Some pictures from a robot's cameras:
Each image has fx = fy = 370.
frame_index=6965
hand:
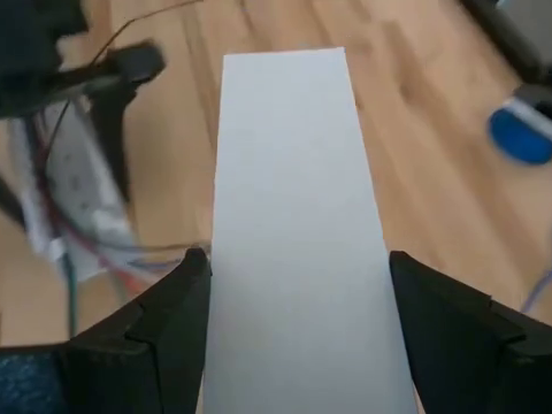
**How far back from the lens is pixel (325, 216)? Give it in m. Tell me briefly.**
Roughly 0.111 meters.

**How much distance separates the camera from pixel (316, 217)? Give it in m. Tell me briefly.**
0.111 meters or so.

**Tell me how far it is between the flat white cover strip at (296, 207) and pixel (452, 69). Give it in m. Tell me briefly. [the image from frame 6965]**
Best guess: 0.370 meters.

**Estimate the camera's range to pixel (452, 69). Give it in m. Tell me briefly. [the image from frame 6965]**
Roughly 0.399 meters.

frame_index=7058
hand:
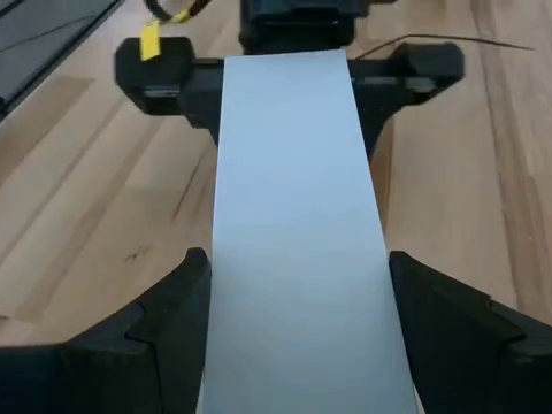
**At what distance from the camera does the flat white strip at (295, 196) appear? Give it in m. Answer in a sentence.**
The flat white strip at (295, 196) sits about 0.116 meters away.

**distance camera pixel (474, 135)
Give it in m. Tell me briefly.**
Somewhere near 0.272 meters.

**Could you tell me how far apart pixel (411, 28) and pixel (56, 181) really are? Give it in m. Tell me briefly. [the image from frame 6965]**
Close to 0.398 meters.

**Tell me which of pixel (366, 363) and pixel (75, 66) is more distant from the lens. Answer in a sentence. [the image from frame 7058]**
Pixel (75, 66), it's more distant.

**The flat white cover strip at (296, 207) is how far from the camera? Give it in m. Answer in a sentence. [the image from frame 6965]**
I'd estimate 0.113 meters.

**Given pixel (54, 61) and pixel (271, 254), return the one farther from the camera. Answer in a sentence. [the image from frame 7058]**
Pixel (54, 61) sits farther back.

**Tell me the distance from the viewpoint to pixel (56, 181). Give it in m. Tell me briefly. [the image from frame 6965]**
0.274 meters, roughly.

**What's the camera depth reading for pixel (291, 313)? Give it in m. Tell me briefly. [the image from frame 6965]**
Close to 0.098 meters.

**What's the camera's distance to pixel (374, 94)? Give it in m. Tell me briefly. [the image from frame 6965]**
Somewhere near 0.368 meters.

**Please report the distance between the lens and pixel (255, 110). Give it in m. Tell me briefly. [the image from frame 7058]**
Somewhere near 0.136 meters.

